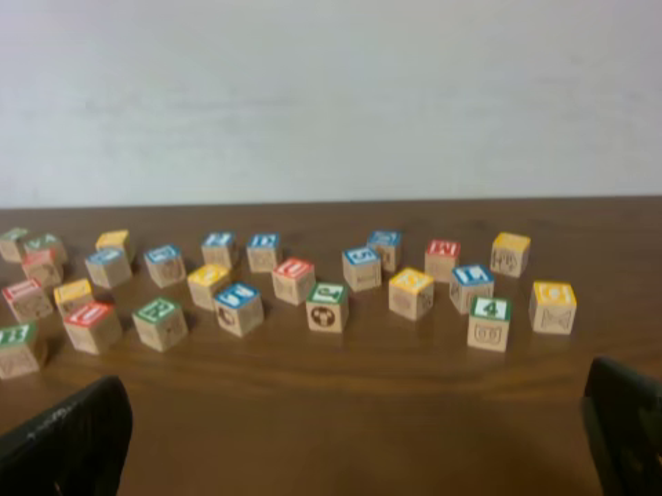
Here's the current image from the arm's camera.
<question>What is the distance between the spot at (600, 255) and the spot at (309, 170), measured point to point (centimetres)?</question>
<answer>36.9 centimetres</answer>
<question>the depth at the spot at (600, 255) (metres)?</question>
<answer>0.460 metres</answer>
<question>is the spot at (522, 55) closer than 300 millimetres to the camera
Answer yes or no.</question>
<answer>no</answer>
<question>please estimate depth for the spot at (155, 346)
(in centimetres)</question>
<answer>38.5 centimetres</answer>
